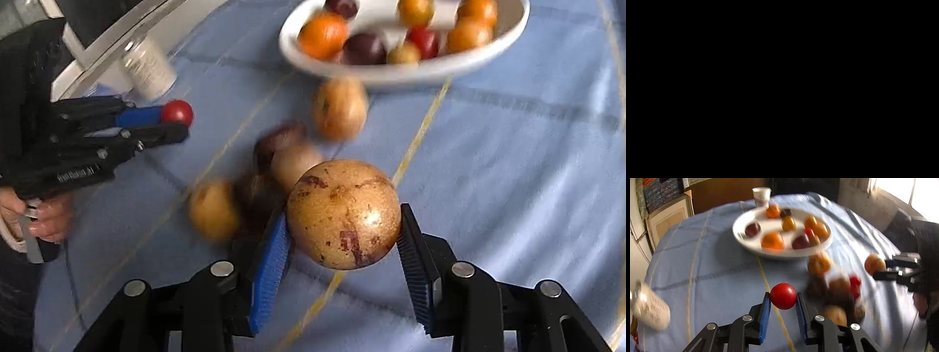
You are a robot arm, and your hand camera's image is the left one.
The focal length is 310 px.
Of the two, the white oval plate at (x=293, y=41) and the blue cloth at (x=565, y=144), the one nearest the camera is the blue cloth.
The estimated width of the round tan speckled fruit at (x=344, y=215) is 4.2 centimeters.
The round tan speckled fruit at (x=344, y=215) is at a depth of 10.0 centimeters.
